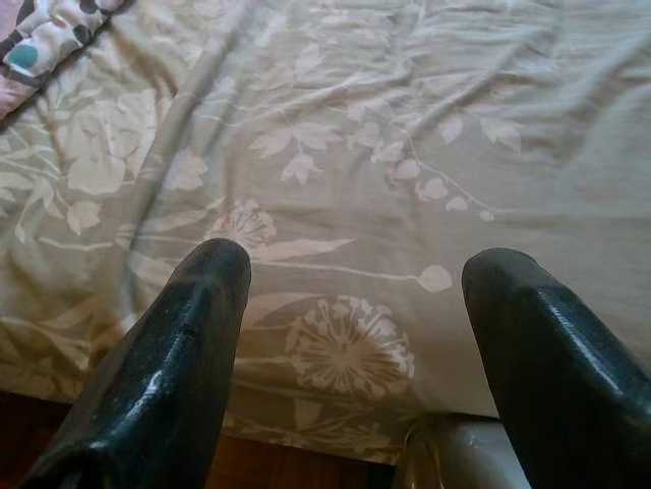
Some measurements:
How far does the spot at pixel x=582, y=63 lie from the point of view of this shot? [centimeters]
39 cm
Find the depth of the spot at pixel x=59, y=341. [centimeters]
30 cm
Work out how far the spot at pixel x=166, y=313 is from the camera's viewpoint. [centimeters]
7 cm
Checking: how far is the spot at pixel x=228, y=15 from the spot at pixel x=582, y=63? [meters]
0.36 m
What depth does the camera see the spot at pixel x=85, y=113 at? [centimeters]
37 cm
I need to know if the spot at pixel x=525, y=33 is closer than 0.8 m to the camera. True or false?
true
